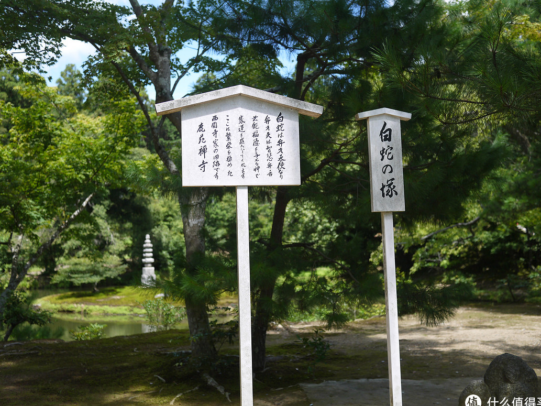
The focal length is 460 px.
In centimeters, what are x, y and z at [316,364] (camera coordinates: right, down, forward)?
(58, 202, 568)

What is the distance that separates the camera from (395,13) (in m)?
4.15

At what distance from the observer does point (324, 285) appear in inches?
169

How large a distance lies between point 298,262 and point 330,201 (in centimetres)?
73

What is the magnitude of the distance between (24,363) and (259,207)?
11.1 metres

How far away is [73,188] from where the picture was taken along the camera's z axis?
350 inches

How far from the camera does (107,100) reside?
7.54 meters

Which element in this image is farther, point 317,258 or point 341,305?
point 317,258

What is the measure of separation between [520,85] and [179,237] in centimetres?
1580

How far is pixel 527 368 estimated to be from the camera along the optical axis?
3.09 meters

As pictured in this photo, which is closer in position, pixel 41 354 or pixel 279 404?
pixel 279 404

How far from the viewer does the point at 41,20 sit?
558cm

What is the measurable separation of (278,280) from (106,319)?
32.4ft

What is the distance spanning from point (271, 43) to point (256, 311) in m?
2.71

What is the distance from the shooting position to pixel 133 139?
9.27 metres

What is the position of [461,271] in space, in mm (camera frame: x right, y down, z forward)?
(5140, 1836, 12257)

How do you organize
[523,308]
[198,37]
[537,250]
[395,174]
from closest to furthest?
1. [395,174]
2. [198,37]
3. [523,308]
4. [537,250]

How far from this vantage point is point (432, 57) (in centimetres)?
282

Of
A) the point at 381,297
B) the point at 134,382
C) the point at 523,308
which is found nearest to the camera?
the point at 381,297

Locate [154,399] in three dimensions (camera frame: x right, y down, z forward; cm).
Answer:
(-111, 188, 435)

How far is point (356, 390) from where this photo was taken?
4.47m

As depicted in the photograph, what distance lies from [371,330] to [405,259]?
594 centimetres
